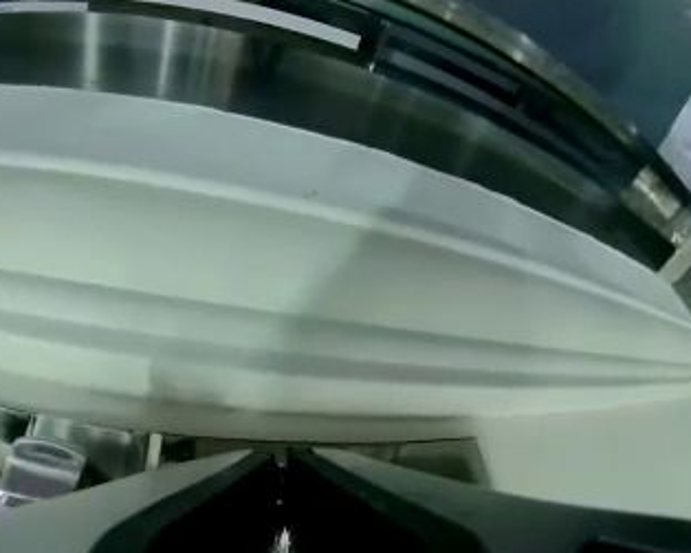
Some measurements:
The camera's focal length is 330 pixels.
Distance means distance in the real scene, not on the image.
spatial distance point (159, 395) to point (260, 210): 10.4 cm
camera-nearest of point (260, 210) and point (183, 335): Point (183, 335)
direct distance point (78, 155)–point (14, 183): 3.8 cm
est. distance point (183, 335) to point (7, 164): 14.2 cm
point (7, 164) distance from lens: 11.6 cm
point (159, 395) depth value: 12.1 cm
